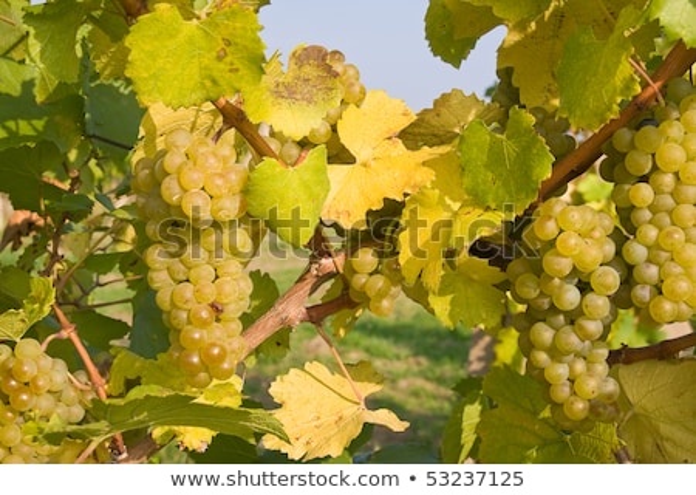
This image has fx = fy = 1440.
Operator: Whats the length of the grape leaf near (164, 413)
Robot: 141mm
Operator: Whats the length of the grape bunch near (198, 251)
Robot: 156mm
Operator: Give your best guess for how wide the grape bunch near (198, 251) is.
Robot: 66mm
